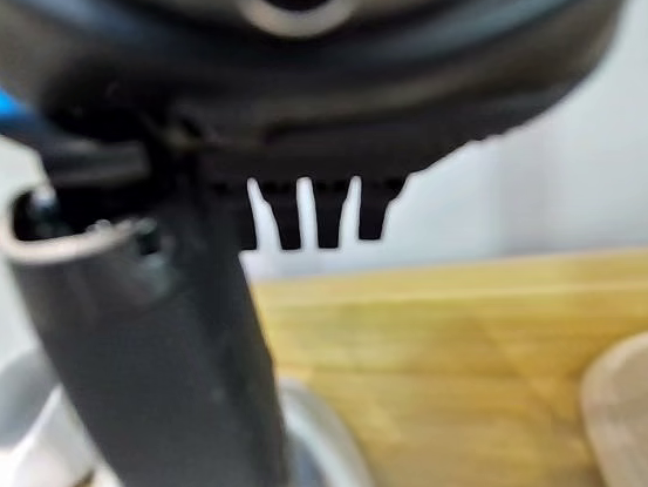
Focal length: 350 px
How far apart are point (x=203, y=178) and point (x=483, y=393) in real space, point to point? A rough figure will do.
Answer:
approx 178 mm
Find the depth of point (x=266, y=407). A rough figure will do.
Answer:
I'd estimate 73 mm.
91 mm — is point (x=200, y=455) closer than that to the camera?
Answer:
Yes
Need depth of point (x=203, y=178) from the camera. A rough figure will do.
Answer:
The camera is 61 mm from point (x=203, y=178).
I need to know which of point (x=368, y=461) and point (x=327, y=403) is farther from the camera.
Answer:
Point (x=327, y=403) is more distant.
